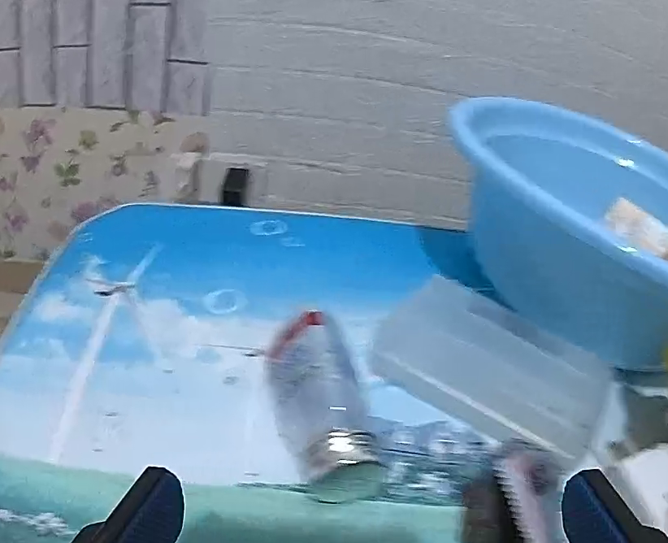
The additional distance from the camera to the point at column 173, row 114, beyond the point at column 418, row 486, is 585 millimetres.
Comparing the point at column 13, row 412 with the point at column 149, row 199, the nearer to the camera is the point at column 13, row 412.
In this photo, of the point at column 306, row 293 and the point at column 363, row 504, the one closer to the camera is the point at column 363, row 504.
